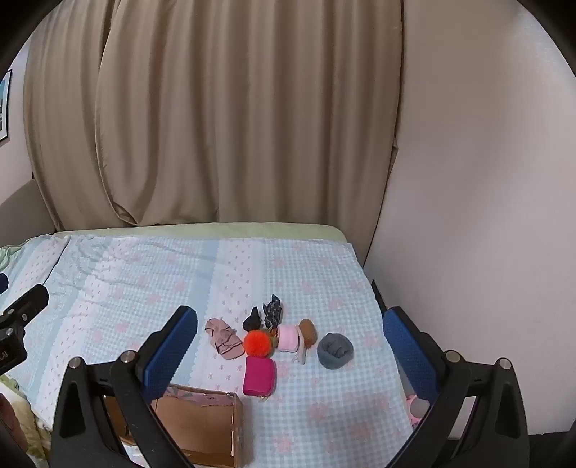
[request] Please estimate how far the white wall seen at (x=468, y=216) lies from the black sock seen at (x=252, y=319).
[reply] 64.6 centimetres
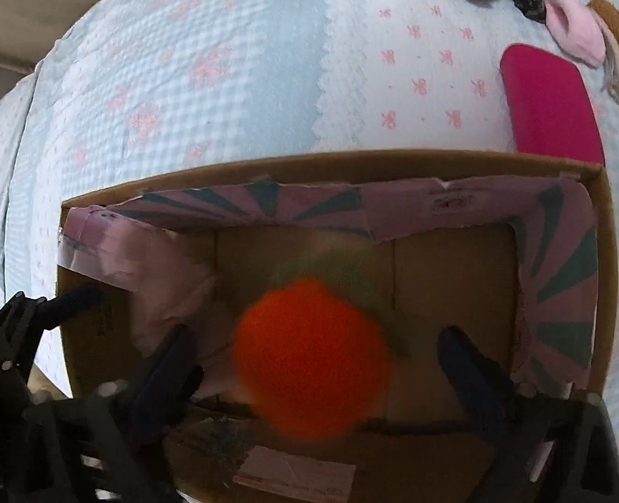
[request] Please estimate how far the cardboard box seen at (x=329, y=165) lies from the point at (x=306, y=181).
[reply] 1.3 centimetres
